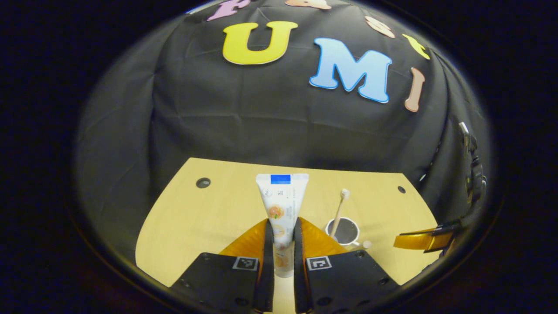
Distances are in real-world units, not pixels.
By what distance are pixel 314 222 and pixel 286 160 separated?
444 mm

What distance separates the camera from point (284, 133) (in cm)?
66.8

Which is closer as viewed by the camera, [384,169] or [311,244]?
[311,244]

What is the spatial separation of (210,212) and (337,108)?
0.70 m

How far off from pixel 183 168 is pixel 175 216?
0.27 metres

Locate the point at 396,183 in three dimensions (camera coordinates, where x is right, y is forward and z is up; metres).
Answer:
(0.620, 0.526, -0.148)

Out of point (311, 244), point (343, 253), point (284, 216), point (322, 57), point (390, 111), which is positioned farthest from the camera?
point (390, 111)

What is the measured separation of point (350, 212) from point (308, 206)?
0.479 feet

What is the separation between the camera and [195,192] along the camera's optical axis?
1.273 feet

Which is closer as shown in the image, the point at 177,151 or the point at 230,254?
the point at 230,254

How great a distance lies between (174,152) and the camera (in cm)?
72.7

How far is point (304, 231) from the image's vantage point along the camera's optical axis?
10.7 centimetres

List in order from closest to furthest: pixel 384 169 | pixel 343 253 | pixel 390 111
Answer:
pixel 343 253 → pixel 390 111 → pixel 384 169

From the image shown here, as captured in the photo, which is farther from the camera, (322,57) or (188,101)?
(188,101)

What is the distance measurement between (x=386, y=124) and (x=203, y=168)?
0.93 metres

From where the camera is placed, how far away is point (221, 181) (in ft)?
1.49

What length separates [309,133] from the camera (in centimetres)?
65.5

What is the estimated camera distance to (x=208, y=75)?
516 mm

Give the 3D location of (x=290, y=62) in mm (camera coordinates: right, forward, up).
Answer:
(51, 493, 511)

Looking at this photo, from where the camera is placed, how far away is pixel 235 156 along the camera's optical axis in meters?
0.74

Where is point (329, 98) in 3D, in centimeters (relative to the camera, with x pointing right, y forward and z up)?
(23.7, 56.5, 32.1)

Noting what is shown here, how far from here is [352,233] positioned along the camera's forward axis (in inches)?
9.44

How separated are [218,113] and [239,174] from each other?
0.39 meters
